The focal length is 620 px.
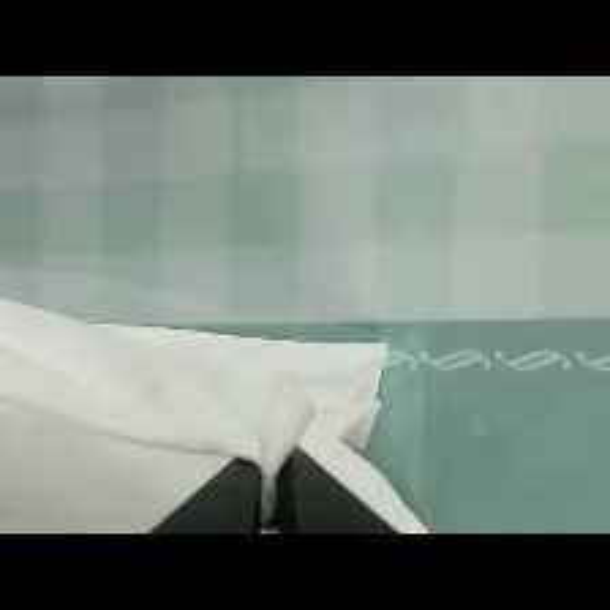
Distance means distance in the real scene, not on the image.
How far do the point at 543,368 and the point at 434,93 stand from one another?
14.9 centimetres

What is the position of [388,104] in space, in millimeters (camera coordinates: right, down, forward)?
(64, -122, 325)

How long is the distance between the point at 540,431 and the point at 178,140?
0.821ft

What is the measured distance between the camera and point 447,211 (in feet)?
1.04

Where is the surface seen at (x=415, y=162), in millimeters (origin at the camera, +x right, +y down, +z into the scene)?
(77, -91, 321)

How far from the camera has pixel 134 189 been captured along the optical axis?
1.207ft

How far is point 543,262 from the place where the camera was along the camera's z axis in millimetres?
304

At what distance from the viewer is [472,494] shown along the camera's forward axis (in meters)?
0.31

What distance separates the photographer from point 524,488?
0.31m

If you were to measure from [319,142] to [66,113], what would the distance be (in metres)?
0.16

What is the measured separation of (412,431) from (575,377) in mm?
82

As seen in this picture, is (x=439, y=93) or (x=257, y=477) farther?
(x=439, y=93)

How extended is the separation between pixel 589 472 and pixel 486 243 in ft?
0.39

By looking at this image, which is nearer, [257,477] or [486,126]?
[257,477]

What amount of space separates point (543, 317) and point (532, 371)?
0.089ft

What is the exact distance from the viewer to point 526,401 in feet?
1.00

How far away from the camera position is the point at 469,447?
0.31 m

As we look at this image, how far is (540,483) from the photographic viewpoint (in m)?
0.30

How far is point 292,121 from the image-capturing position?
340 millimetres

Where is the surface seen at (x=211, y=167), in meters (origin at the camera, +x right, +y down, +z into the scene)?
(-0.031, -0.098, 0.355)
